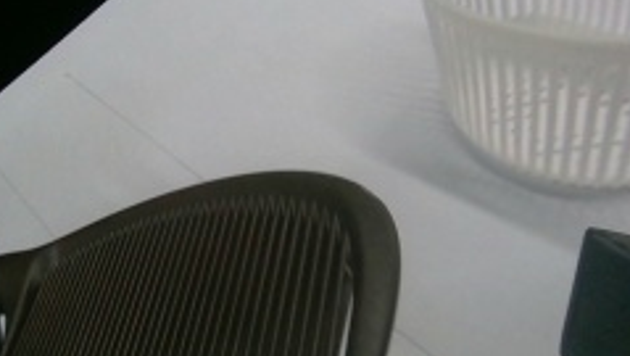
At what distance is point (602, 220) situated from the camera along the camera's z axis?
270 mm

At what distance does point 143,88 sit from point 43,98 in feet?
0.328

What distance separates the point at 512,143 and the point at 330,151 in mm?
100

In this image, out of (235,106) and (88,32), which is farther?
(88,32)

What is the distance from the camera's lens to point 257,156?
1.149 feet

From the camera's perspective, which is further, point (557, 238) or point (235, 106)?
point (235, 106)

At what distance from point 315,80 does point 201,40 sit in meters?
0.112

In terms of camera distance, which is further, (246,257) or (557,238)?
(557,238)

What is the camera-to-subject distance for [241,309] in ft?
0.326

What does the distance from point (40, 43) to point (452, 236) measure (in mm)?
1116

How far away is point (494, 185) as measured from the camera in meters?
0.294

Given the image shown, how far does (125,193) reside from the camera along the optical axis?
36.2cm

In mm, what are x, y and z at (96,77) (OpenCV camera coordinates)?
(-176, -82, 447)

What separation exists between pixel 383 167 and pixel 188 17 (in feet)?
0.760

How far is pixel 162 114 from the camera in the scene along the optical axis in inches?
15.70

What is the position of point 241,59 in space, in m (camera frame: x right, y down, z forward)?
(-0.053, -0.084, 0.409)

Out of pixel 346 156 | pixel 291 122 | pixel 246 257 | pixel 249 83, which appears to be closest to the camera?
pixel 246 257

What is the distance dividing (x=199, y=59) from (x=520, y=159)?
0.796ft

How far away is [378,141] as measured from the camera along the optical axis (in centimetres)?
33.1

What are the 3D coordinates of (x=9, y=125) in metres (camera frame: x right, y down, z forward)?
(-0.251, -0.045, 0.443)

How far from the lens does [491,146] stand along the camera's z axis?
0.939 feet

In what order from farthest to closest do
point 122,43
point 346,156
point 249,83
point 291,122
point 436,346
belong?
point 122,43 → point 249,83 → point 291,122 → point 346,156 → point 436,346

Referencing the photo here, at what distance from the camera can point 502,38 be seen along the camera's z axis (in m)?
0.228
